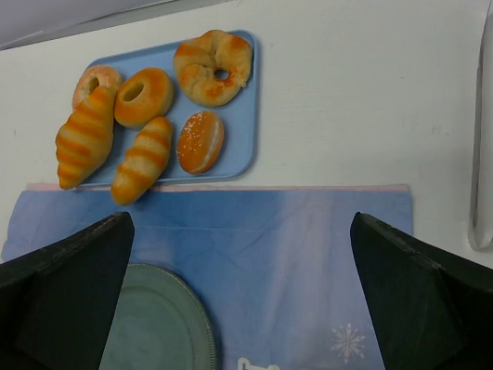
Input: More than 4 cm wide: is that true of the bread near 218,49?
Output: Yes
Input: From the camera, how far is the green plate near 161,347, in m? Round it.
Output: Depth: 0.41 m.
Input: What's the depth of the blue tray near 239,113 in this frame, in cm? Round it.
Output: Approximately 48 cm.
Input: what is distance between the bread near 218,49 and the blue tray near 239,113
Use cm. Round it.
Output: About 9 cm apart.
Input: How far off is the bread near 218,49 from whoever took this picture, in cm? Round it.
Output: It's roughly 49 cm from the lens.
